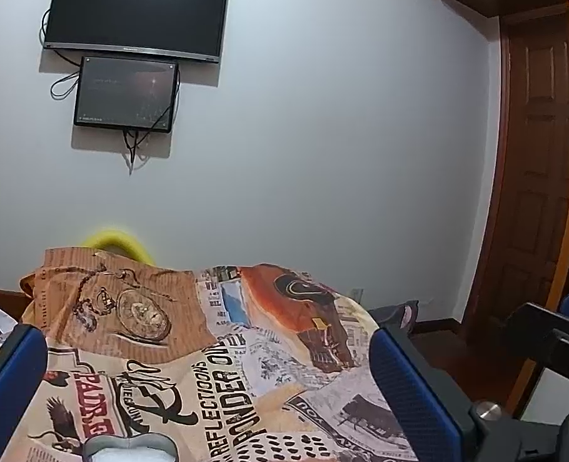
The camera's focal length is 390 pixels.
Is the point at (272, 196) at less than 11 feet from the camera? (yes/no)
yes
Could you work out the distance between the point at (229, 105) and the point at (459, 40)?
5.0 feet
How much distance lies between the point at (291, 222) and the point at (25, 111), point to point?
4.2 feet
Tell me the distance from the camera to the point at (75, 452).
1.1 feet
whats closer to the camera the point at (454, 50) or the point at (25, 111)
the point at (25, 111)
